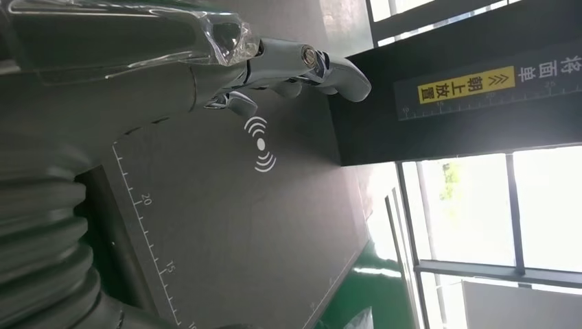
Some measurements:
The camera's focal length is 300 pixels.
1. Tell me the distance from the camera to pixel x=106, y=224. (Unit: cm) Just the number.
12.1
